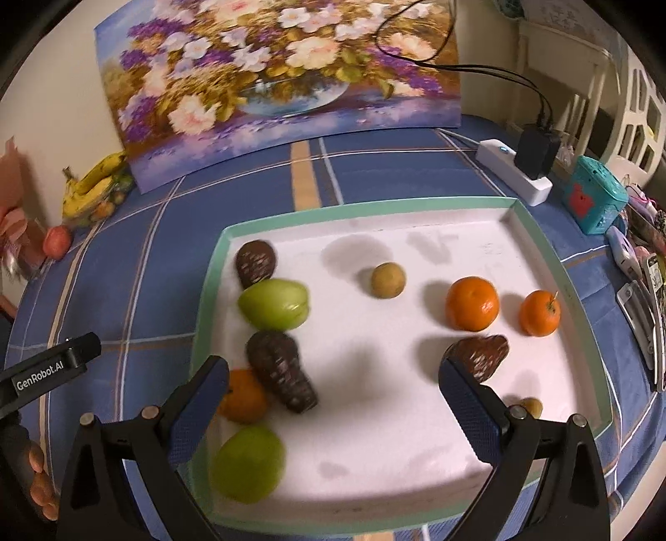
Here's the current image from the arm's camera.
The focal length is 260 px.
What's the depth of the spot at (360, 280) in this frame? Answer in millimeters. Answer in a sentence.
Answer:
Seen from the camera, the spot at (360, 280) lies at a depth of 198 millimeters.
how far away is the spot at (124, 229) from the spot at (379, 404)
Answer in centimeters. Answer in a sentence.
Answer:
Between the spot at (379, 404) and the spot at (124, 229), the distance is 41.3 centimeters.
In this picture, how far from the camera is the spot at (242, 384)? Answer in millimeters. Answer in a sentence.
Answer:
From the lens, the spot at (242, 384) is about 137 millimeters away.
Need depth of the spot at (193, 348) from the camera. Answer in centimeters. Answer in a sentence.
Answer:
From where the picture was taken, the spot at (193, 348) is about 14.9 centimeters away.
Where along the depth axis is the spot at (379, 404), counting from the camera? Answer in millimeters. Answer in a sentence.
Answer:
The spot at (379, 404) lies at roughly 147 millimeters from the camera.
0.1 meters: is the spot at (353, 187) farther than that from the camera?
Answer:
yes
